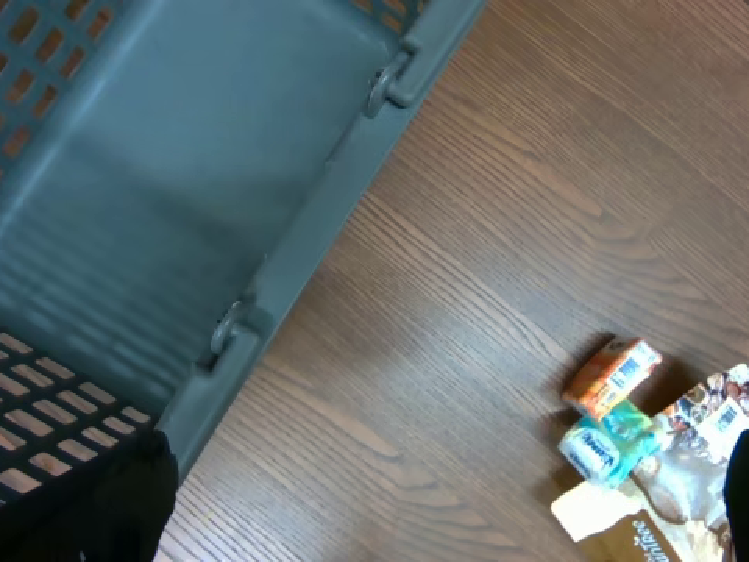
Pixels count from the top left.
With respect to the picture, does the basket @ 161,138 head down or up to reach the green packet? down
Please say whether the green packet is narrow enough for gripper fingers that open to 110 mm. yes
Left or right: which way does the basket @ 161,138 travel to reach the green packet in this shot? right
